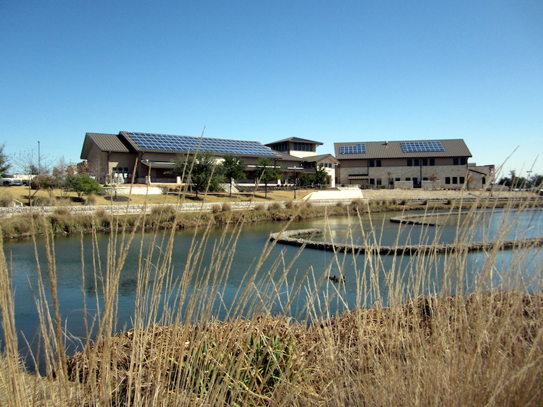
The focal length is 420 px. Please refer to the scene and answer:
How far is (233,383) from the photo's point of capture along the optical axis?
2.62 m

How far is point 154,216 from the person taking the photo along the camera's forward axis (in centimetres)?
2017

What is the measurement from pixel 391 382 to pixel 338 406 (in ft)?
0.97

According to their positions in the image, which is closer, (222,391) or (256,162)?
(222,391)

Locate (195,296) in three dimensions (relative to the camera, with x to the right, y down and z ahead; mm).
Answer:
(-394, 482, 2152)

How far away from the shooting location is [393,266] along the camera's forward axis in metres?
2.56

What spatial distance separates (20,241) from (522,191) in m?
18.2

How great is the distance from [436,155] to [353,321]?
51.3 m

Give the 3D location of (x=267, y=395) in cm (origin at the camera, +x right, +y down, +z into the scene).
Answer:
(-3, 143, 311)

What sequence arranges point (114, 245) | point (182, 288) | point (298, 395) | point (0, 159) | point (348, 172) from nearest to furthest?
point (114, 245), point (182, 288), point (298, 395), point (0, 159), point (348, 172)

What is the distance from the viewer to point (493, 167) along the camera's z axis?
113 inches

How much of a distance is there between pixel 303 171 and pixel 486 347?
1696 inches

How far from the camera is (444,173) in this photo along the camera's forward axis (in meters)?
50.9

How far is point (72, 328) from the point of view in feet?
21.9

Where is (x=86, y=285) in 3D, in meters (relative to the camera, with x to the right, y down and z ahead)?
(-4.46, 1.99, 10.05)

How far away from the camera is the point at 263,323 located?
7.05 feet

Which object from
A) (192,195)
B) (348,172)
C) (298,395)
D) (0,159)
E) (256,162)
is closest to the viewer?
(298,395)

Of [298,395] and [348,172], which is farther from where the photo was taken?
[348,172]

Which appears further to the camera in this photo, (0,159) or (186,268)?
(0,159)

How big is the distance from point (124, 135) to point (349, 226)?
37.0 metres

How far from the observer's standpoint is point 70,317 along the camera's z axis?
24.0 feet

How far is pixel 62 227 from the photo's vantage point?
62.9 feet

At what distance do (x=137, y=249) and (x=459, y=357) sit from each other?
14.2 meters
